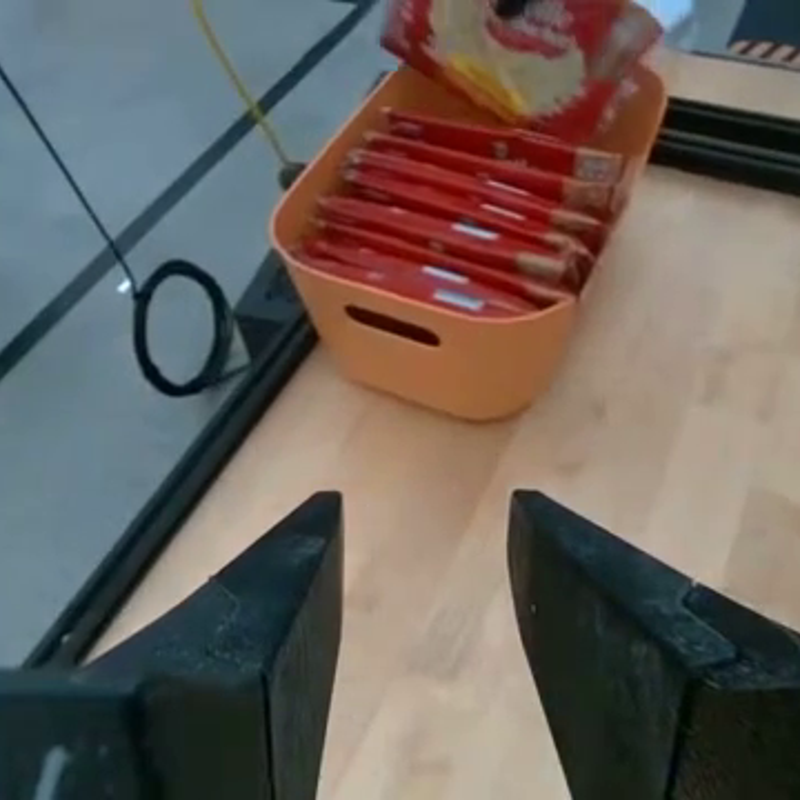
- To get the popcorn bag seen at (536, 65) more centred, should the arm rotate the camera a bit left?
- No.
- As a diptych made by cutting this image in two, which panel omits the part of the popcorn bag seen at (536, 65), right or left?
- Left.
